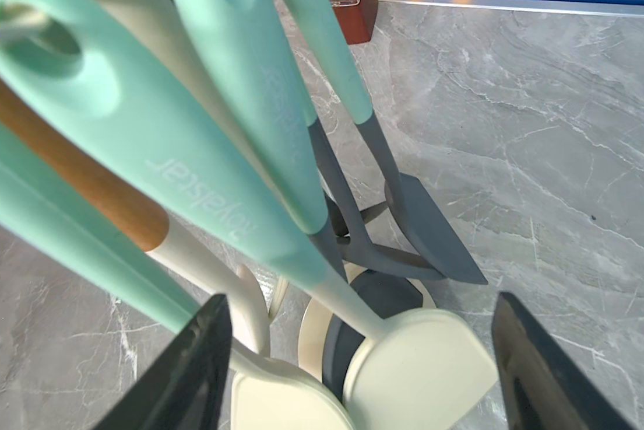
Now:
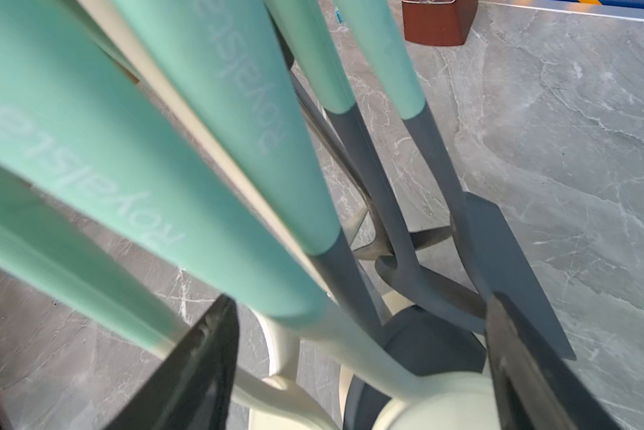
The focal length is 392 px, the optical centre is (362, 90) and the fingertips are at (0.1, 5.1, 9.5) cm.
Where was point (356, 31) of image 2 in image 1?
[326, 70]
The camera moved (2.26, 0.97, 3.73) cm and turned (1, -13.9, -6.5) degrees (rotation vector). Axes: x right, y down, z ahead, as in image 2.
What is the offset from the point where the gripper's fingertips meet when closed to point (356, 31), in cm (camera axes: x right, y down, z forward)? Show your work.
Match in image 1: (326, 70)
Lens distortion: small
Corrected for the turn = (326, 70) rotated by (-1, 13.9, 6.5) degrees = (424, 78)
Parallax in x = 424 - 356 = 68 px
Pixels from centre = 424 - 362 = 62 px
Depth = (focal length * move right - pixels from centre * move ahead) / parallax = (392 * 2.26 - 62 * 3.73) / 68 = (885.92 - 231.26) / 68 = 654.66 / 68 = 9.6 cm
Right of the camera ~ -0.1 cm
Down from the camera ~ -1.3 cm
Offset = (right, down, depth) - fingertips = (-0.1, -1.3, 9.6) - (0.1, 5.1, 9.5) = (-0.2, -6.4, 0.1) cm
Is that point where the fingertips would close? no
